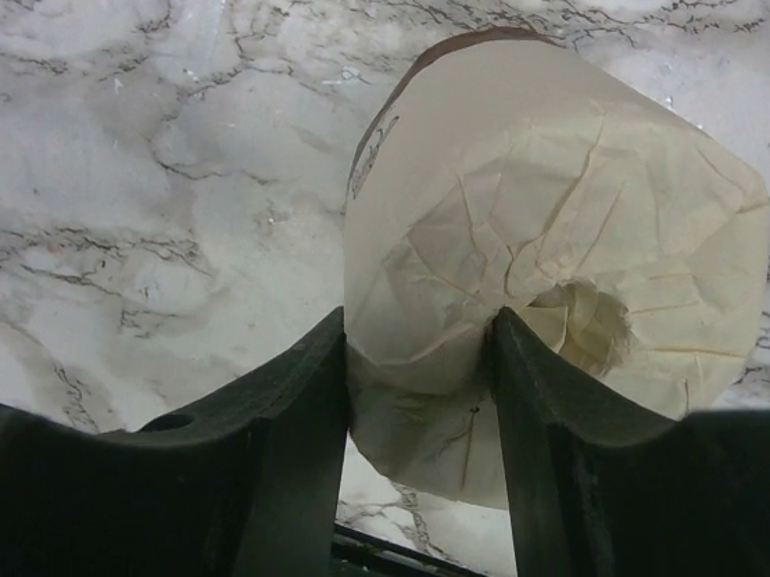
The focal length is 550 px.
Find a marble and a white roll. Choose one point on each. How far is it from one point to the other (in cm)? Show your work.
Marble: pixel (201, 63), depth ≈ 23.3 cm
White roll: pixel (522, 182), depth ≈ 12.4 cm
Gap in the image plane ≈ 13.9 cm
Depth gap = 23.3 - 12.4 = 10.9 cm
Total distance = sqrt(gap in the image plane^2 + depth gap^2) = sqrt(13.9^2 + 10.9^2) = 17.7 cm
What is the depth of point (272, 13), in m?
0.227
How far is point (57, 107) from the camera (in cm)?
23.8
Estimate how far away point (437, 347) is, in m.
0.131
